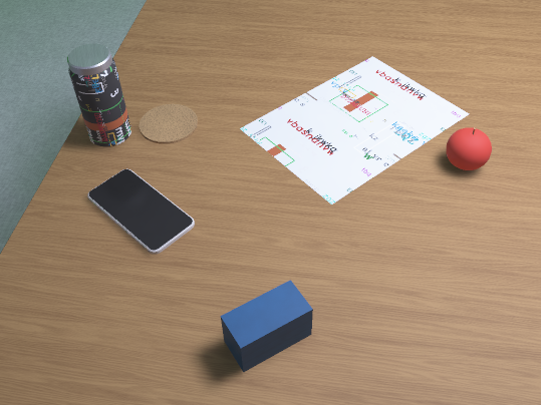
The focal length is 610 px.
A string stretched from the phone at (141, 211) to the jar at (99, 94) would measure 7 inches.
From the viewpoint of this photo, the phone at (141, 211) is 33 inches away.
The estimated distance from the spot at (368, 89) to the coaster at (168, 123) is 13 inches.
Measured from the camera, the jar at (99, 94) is 34 inches away.
